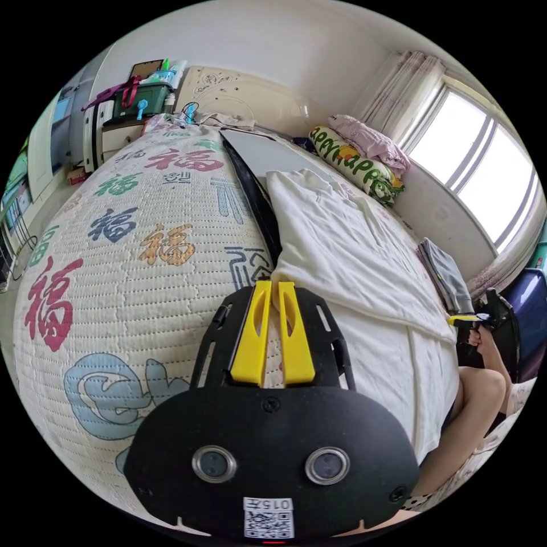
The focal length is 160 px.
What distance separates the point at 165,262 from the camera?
179 mm

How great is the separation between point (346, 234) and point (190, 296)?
349 mm

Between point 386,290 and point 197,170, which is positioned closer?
point 386,290

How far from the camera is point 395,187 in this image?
1.28 meters

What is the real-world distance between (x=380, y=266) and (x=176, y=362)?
399 mm

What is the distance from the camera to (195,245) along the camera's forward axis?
0.21 metres

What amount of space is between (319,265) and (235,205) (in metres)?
0.21

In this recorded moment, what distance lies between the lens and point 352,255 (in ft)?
1.00

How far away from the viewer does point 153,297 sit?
0.15 m

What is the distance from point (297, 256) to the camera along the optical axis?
8.76 inches

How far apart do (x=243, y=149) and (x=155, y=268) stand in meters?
0.70

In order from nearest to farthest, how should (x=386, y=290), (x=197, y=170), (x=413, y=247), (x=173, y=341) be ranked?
(x=173, y=341) < (x=386, y=290) < (x=197, y=170) < (x=413, y=247)

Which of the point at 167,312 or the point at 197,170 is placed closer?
the point at 167,312

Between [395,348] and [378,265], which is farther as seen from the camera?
[378,265]

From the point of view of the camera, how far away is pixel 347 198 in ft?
1.86

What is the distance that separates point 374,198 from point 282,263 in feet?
5.59

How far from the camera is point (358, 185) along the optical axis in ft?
4.14

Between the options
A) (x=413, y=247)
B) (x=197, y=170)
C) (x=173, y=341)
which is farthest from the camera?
(x=413, y=247)

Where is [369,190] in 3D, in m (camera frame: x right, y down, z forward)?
(0.891, -0.846, 1.242)

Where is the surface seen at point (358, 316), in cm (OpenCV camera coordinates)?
(12.8, 5.8, 22.9)

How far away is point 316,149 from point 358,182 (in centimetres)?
78.9

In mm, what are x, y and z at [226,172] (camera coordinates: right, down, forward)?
(-145, -310, 395)

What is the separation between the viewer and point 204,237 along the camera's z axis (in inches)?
8.80
